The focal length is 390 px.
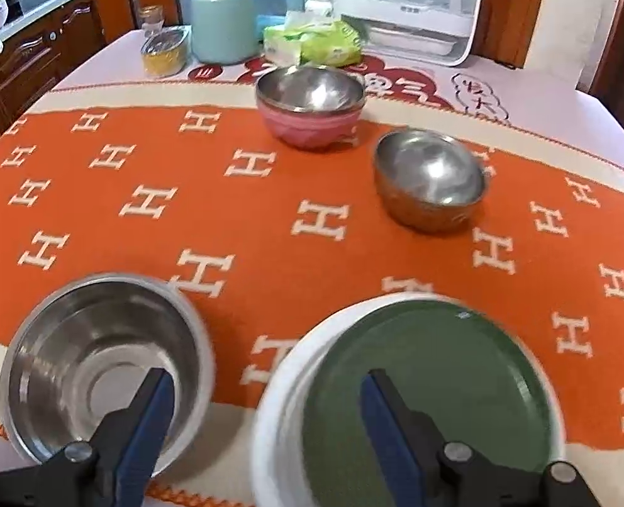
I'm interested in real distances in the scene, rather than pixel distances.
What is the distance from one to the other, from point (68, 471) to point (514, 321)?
332mm

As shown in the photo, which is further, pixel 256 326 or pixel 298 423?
pixel 256 326

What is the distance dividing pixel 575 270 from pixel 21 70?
1.761 m

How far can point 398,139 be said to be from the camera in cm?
35.8

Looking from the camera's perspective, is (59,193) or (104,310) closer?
(104,310)

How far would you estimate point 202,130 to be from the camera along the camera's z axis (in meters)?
0.442

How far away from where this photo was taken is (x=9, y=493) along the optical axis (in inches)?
2.05

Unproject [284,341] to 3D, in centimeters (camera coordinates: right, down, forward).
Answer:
(-2.0, 6.4, 27.4)

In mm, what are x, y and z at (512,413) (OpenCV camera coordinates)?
(138, 104, 217)

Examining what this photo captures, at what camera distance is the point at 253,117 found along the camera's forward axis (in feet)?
1.518

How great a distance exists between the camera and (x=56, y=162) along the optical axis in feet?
1.316

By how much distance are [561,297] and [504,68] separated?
589 millimetres

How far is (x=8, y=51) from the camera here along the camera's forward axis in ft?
3.177

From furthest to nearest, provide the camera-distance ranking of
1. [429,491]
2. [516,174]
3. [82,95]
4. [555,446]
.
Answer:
[82,95] → [516,174] → [555,446] → [429,491]

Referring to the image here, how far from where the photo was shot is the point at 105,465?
0.217 feet

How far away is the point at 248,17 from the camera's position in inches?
20.87

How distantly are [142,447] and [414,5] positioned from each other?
68.5 cm

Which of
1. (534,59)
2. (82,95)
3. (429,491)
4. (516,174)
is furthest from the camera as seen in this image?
(534,59)

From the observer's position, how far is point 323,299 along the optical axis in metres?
0.302

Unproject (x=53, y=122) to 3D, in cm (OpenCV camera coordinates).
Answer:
(-38.5, -20.9, 46.3)

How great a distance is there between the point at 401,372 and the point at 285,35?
0.508 metres

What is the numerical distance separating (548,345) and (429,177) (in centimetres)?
19.2

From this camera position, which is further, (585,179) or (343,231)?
(585,179)
